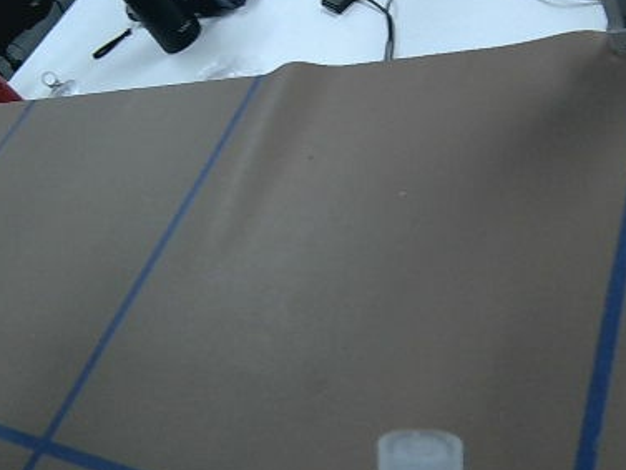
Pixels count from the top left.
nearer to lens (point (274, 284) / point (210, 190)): point (274, 284)
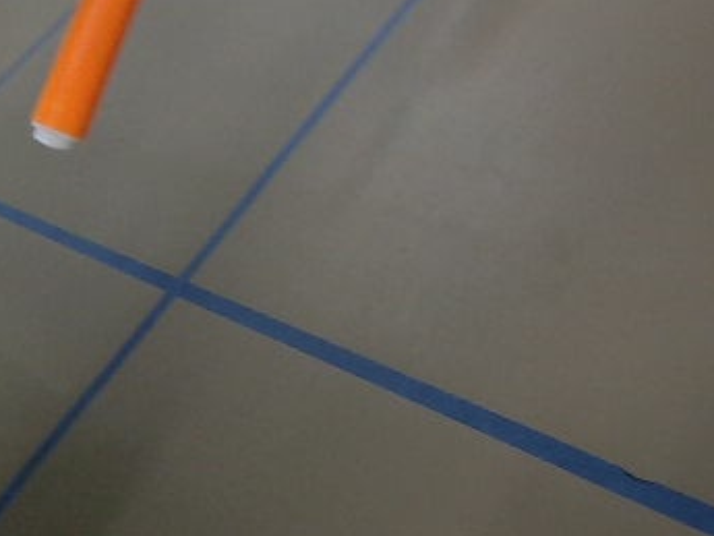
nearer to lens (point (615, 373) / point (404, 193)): point (615, 373)
